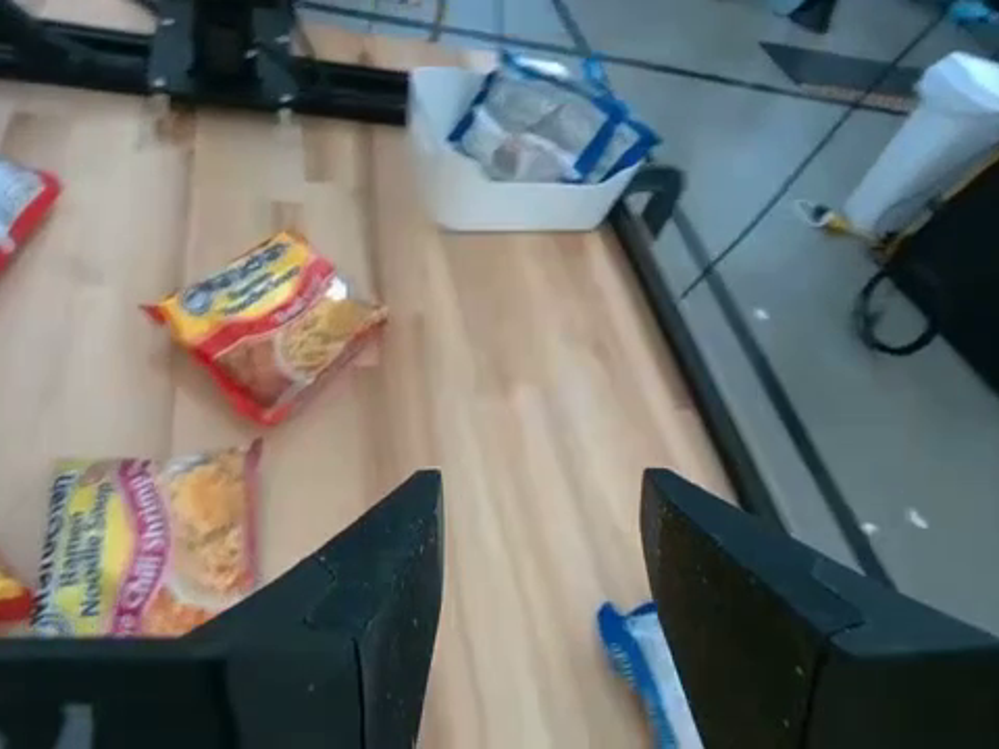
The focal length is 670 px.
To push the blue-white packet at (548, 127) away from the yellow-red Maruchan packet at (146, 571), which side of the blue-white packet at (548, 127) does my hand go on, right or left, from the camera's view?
left
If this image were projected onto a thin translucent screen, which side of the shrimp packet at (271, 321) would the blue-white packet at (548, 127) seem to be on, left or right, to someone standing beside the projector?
right
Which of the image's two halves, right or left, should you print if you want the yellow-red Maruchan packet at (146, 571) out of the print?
right
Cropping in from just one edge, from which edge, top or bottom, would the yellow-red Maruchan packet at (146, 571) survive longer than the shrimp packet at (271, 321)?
top
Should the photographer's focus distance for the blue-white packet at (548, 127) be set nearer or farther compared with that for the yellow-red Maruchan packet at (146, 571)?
farther
